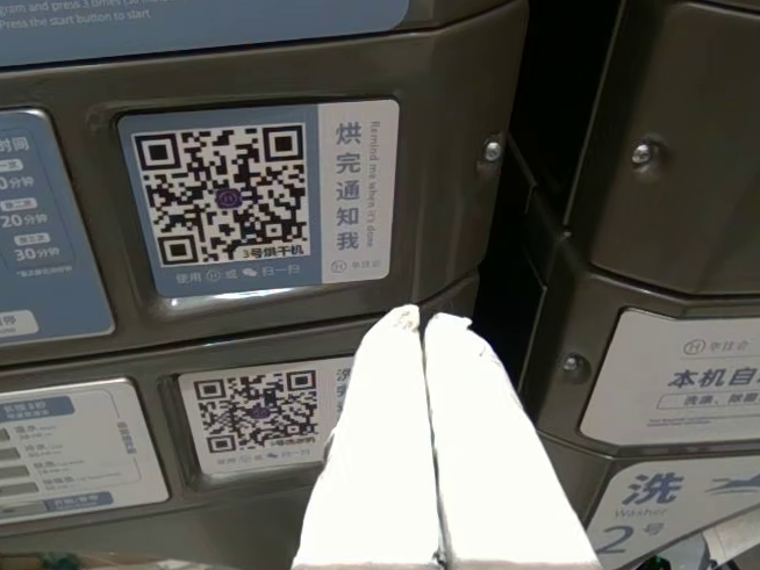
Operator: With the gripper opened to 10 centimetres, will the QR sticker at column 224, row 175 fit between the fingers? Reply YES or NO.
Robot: YES.
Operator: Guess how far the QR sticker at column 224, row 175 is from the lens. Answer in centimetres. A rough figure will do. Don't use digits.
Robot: Twenty-nine centimetres.
